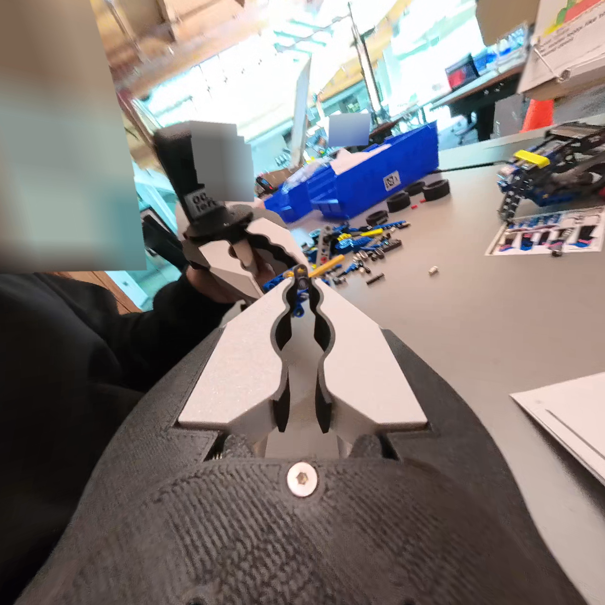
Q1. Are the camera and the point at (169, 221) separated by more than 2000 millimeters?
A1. Yep

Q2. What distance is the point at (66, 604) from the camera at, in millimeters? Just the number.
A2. 36

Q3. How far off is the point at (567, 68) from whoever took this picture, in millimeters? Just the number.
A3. 300

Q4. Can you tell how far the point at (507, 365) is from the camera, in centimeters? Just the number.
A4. 16.5

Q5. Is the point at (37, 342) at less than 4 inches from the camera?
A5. Nope

